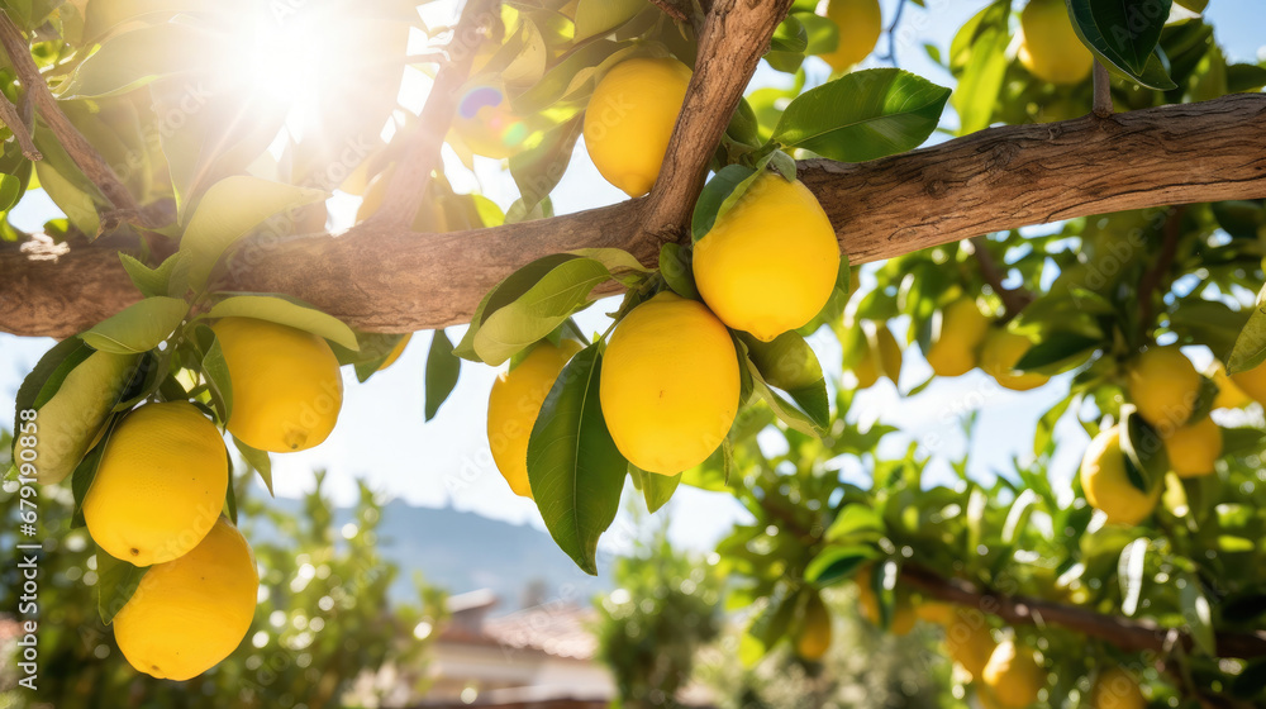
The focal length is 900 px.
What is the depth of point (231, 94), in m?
0.501
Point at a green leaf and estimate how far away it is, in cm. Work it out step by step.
Location: (576, 461)
Edges: (576, 355), (586, 572)
Size in the image = sqrt((586 - 576)**2 + (572 - 355)**2) = 217 px
Physical size ~ 10.6 cm
Distance = focal length * physical size / size in the image = 900 * 10.6 / 217 = 44.0 cm
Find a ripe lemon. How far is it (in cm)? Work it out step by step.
Location: (670, 384)
Edges: (664, 474), (675, 295)
Size in the image = sqrt((675 - 664)**2 + (474 - 295)**2) = 179 px
Physical size ~ 7.7 cm
Distance = focal length * physical size / size in the image = 900 * 7.7 / 179 = 38.7 cm
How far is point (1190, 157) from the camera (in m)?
0.452
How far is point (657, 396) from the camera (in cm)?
38.1
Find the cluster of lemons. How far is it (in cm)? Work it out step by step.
Location: (190, 495)
Edges: (132, 665), (276, 326)
Size in the image = sqrt((276 - 132)**2 + (665 - 326)**2) = 368 px
Physical size ~ 17.9 cm
Distance = focal length * physical size / size in the image = 900 * 17.9 / 368 = 43.8 cm
